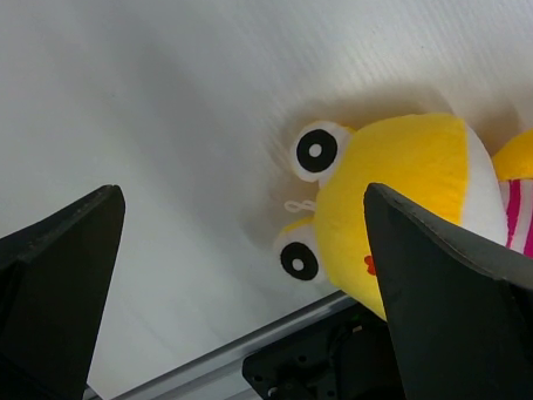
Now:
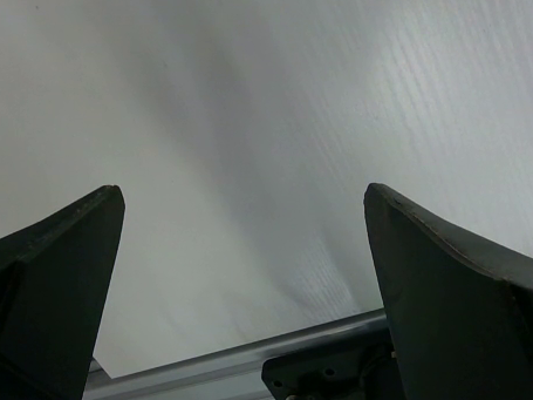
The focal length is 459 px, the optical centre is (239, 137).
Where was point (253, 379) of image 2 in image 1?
[235, 378]
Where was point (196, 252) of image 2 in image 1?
[167, 262]
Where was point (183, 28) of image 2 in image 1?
[128, 60]
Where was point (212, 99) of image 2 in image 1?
[161, 118]
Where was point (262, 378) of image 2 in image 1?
[244, 375]
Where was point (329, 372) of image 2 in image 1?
[305, 359]
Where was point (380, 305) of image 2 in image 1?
[339, 287]
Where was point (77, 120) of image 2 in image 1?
[46, 153]
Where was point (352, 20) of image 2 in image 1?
[268, 35]
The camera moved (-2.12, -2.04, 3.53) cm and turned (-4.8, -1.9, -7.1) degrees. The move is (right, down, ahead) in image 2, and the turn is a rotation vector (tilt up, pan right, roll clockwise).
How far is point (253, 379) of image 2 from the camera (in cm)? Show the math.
Match in image 1: (235, 378)
Lens distortion: small
With the camera's turn undone = (235, 378) rotated by (4.8, 1.9, 7.1) degrees = (224, 330)
Parallax in y = 330 - 379 = -49 px
Pixels from centre = 330 - 137 = 193 px
Depth = (focal length * move down - pixels from centre * move ahead) / parallax = (459 * (-2.04) - 193 * 3.53) / (-49) = (-936.36 - 681.29) / (-49) = -1617.65 / (-49) = 33.0 cm
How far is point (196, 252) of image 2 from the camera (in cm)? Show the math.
Match in image 1: (167, 262)
Lens distortion: small
With the camera's turn undone = (167, 262) rotated by (4.8, 1.9, 7.1) degrees = (171, 212)
Parallax in y = 212 - 252 = -40 px
Pixels from centre = 212 - 137 = 75 px
Depth = (focal length * move down - pixels from centre * move ahead) / parallax = (459 * (-2.04) - 75 * 3.53) / (-40) = (-936.36 - 264.75) / (-40) = -1201.11 / (-40) = 30.0 cm
